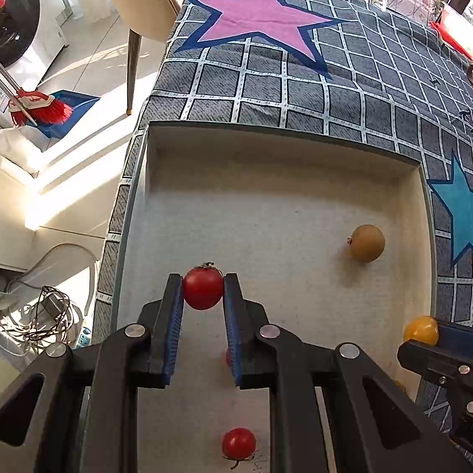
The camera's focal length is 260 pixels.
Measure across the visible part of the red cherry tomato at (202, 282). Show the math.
Actual size ≈ 2.2 cm
Edges: (202, 264), (202, 310)
Size in the image = 310 − 264 = 46 px
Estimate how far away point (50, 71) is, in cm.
98.4
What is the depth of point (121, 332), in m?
0.076
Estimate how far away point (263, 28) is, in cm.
23.9
